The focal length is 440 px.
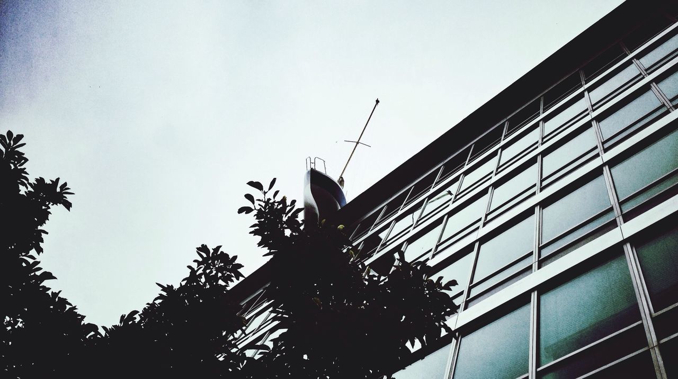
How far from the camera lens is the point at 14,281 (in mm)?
5859

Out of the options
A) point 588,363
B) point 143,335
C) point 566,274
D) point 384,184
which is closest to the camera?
point 143,335

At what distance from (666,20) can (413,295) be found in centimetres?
1496

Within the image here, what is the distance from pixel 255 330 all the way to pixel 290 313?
1596 cm

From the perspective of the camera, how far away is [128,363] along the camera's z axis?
15.9ft

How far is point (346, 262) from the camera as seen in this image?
5.47 m

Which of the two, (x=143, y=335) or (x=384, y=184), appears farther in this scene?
(x=384, y=184)

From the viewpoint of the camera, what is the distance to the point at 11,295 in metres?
5.79

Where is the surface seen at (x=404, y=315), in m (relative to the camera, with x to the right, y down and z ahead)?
(0.78, 1.50, 5.19)

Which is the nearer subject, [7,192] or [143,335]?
[143,335]

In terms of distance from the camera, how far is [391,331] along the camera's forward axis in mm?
4863

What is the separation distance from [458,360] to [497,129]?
40.2 ft

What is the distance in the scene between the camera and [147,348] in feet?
16.2

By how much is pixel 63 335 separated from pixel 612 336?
728cm

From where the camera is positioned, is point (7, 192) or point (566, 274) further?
point (566, 274)

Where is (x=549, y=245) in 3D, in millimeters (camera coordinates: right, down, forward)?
(4450, 1181, 9195)

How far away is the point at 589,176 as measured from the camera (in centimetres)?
1003

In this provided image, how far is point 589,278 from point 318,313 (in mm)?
5208

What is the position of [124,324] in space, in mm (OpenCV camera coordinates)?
(-2683, 1690, 5434)

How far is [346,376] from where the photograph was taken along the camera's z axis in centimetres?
466

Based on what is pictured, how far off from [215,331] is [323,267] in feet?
5.16

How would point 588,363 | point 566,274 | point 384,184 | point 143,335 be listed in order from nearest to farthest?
point 143,335
point 588,363
point 566,274
point 384,184

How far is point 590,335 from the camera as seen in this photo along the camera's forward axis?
6.42 m
